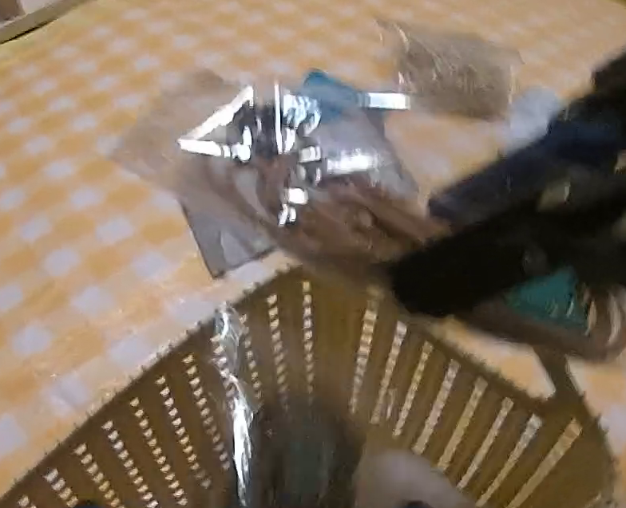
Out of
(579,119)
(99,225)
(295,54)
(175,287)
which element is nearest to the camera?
(579,119)

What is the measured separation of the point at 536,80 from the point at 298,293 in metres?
0.376

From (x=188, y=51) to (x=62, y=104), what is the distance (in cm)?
11.6

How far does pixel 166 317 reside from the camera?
30.8cm

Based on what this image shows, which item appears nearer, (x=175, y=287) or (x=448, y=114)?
(x=175, y=287)

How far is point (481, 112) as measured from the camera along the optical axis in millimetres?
444

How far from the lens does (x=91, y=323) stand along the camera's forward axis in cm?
30.1

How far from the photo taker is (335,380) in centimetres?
24.2

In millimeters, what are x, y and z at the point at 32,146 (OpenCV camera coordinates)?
(-204, -88, 405)

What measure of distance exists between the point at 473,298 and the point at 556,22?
1.895 ft

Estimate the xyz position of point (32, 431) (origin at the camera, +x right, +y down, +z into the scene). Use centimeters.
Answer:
(-13.6, 8.3, 25.6)

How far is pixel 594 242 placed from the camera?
0.085 metres

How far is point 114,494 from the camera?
18.4 centimetres

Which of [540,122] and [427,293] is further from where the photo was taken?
[540,122]

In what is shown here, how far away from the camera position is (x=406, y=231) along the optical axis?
136 millimetres

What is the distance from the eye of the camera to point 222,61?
0.478m

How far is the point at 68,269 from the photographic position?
325mm

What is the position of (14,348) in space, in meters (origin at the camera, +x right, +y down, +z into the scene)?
(-0.158, 0.046, 0.286)

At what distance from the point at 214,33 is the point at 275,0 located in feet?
0.292

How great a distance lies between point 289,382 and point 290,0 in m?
0.449

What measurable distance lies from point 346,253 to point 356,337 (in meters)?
0.099

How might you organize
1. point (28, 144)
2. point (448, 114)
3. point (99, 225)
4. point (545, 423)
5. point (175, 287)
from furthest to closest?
point (448, 114)
point (28, 144)
point (99, 225)
point (175, 287)
point (545, 423)

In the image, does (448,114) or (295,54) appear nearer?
(448,114)
